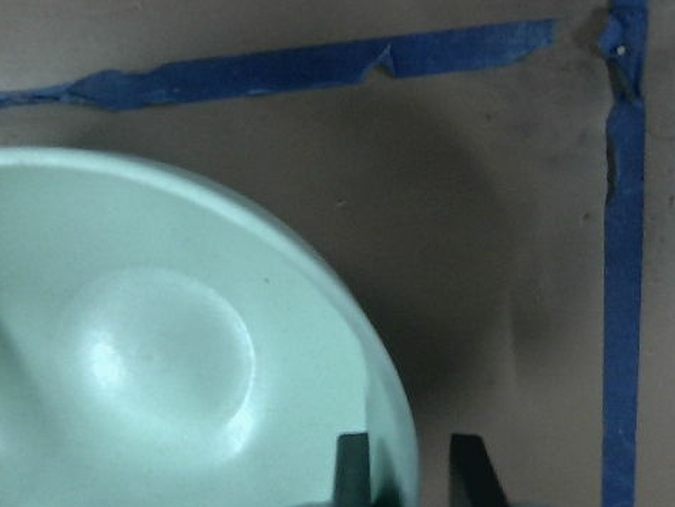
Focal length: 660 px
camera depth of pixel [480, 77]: 157mm
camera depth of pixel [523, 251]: 172mm
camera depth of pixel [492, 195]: 167mm
